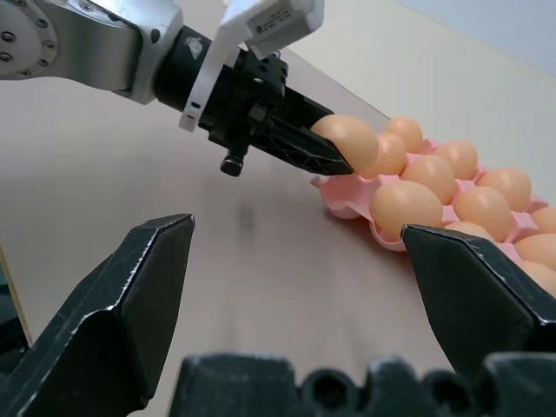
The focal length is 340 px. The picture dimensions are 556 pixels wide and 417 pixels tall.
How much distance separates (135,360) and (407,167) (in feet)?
0.854

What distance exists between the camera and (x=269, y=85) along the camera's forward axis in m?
0.206

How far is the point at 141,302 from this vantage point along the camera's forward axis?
0.208 ft

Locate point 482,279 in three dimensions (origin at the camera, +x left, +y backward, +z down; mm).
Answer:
(-42, -69, 14)

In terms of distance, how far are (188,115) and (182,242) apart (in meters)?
0.139

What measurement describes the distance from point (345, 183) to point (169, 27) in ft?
0.522

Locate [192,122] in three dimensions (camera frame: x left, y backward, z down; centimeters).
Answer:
(5.0, -21.2, -5.3)

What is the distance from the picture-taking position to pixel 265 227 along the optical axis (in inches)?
10.25

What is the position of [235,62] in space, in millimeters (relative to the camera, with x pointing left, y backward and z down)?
(23, -207, -88)

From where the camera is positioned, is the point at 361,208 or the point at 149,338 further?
the point at 361,208

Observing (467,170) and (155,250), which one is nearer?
(155,250)

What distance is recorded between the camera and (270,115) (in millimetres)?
213

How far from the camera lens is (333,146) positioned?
22.8 centimetres

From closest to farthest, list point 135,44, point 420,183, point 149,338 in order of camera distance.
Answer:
point 149,338
point 135,44
point 420,183

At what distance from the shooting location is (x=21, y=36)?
0.171 meters

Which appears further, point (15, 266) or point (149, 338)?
point (15, 266)

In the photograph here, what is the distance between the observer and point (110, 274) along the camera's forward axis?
6.3 centimetres

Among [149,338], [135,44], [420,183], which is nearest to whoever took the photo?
[149,338]

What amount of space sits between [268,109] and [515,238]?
19.8cm

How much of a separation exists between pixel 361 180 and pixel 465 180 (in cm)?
8.4

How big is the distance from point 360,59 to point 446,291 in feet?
1.650

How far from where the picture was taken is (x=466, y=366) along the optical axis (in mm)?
74

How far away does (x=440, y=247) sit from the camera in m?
0.084
